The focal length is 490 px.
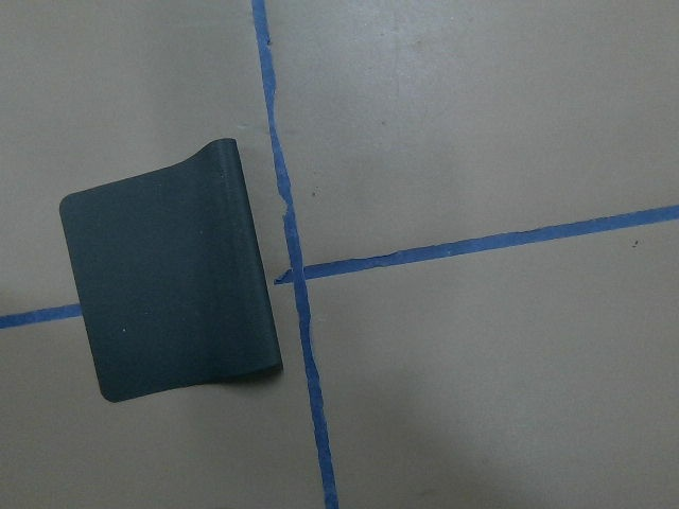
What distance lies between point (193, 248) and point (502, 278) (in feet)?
0.755

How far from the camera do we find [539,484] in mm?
352

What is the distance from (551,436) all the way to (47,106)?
46.1 centimetres

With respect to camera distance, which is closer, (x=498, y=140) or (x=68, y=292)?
(x=498, y=140)

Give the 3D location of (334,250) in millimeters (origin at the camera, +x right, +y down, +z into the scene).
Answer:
(-5, -2, 369)

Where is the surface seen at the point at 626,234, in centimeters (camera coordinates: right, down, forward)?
(20.5, -1.3, 35.2)

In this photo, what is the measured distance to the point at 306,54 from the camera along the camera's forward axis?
375 millimetres

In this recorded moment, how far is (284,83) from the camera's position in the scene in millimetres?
375

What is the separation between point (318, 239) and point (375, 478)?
0.598ft

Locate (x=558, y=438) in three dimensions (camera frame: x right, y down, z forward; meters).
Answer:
(0.156, 0.133, 0.352)

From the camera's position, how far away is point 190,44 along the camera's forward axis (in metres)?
0.382

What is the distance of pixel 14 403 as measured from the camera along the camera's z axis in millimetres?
386

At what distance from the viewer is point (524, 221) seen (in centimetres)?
35.8

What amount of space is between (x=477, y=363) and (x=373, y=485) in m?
0.118

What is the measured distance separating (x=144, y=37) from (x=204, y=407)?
29.2 cm

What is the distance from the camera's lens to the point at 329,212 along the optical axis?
370 mm

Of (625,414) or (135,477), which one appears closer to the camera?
(625,414)

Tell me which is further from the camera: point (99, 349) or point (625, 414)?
point (99, 349)

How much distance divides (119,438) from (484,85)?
38.6 cm

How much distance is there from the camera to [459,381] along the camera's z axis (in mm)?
359

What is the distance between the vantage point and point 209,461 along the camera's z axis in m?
0.372
